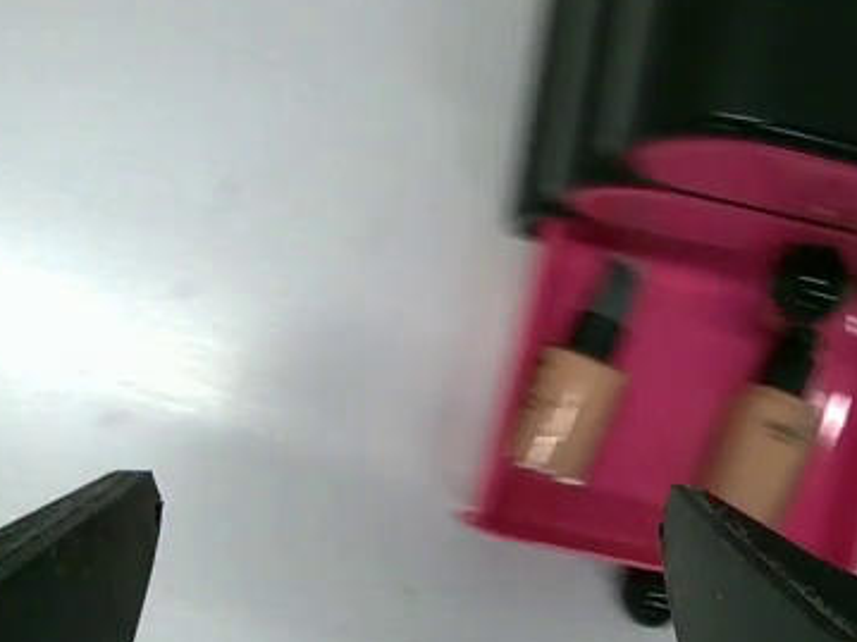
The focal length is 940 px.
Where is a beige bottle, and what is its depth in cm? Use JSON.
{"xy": [767, 437], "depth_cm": 38.7}
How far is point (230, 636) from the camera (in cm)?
38.9
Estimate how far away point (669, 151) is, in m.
0.260
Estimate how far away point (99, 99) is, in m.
0.379
